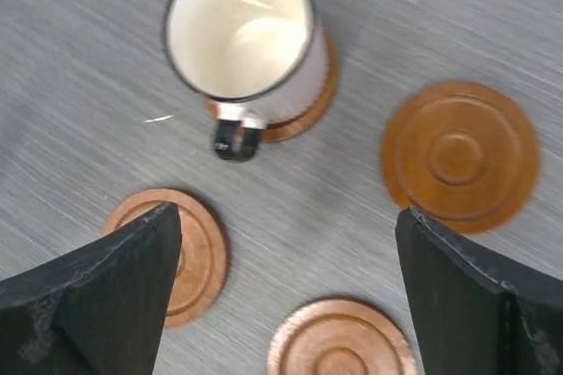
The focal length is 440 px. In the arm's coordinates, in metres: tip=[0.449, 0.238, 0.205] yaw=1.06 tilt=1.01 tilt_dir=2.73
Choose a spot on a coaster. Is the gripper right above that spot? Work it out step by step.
Coaster: at (459, 143)
Spot straight below the gripper: (330, 214)
Offset right in the image: about 0.094 m
Offset up in the image: about 0.051 m
Image right, in the arm's axes = (cos(yaw), sin(yaw)) = (cos(1.06), sin(1.06)) = (0.489, 0.872)
Image up, in the arm's axes = (-sin(yaw), cos(yaw)) = (-0.872, 0.489)
Move = offset right * image right + offset up * image up = 0.094 * (0.489, 0.872) + 0.051 * (-0.872, 0.489) = (0.001, 0.107) m
New position = tip + move = (0.449, 0.238) + (0.001, 0.107) = (0.450, 0.345) m
Distance to move = sqrt(0.001^2 + 0.107^2) = 0.107 m
Lined up (within 0.02 m)? 0.107 >= 0.02, so no
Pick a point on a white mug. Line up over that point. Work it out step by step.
White mug: at (243, 32)
Spot straight below the gripper: (330, 214)
Offset right in the image: about -0.044 m
Offset up in the image: about 0.109 m
Image right, in the arm's axes = (cos(yaw), sin(yaw)) = (cos(1.06), sin(1.06)) = (0.489, 0.872)
Image up, in the arm's axes = (-sin(yaw), cos(yaw)) = (-0.872, 0.489)
Move = offset right * image right + offset up * image up = -0.044 * (0.489, 0.872) + 0.109 * (-0.872, 0.489) = (-0.117, 0.015) m
New position = tip + move = (0.449, 0.238) + (-0.117, 0.015) = (0.332, 0.253) m
Distance to move = sqrt((-0.117)^2 + 0.015^2) = 0.118 m
Lined up to begin with (within 0.02 m)? 0.118 >= 0.02, so no
